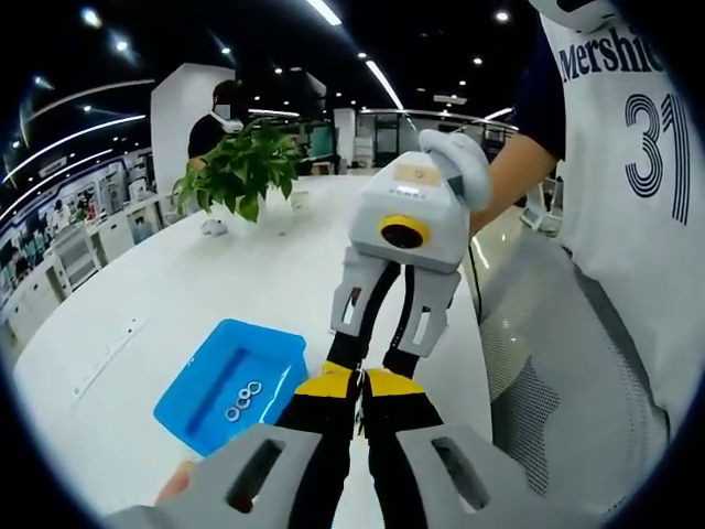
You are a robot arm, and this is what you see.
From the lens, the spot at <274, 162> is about 21.1 inches away.
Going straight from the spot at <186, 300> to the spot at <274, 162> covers 15.6 inches.
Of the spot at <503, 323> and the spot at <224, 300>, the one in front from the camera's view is the spot at <503, 323>.
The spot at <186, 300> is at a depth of 14.7 inches.
